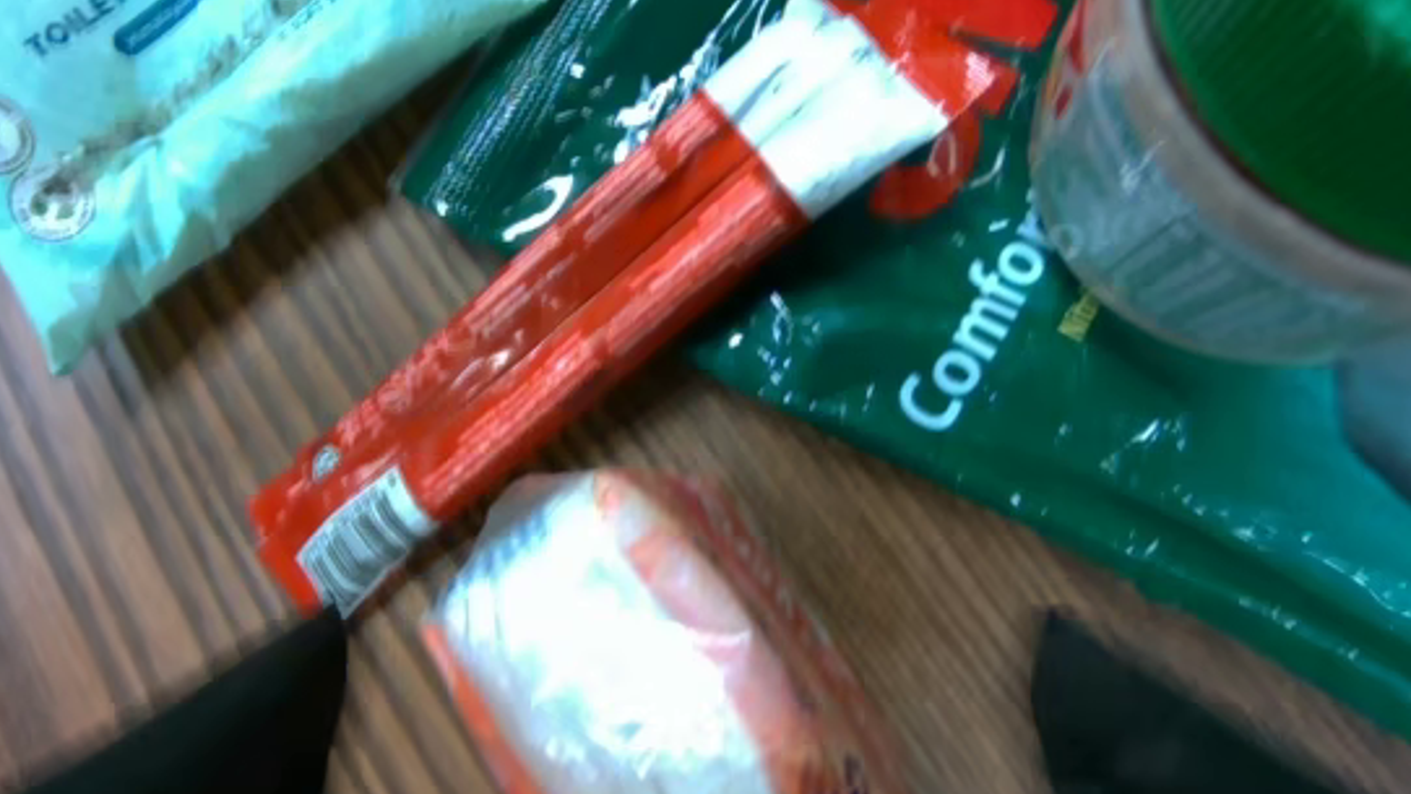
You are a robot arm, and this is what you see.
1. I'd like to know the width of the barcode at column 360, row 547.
I'd say 13 millimeters.
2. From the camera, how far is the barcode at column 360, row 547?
I'd say 149 millimeters.
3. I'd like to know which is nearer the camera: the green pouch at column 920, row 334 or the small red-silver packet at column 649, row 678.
The small red-silver packet is closer.
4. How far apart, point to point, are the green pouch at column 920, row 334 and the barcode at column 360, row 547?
It's about 103 millimeters.
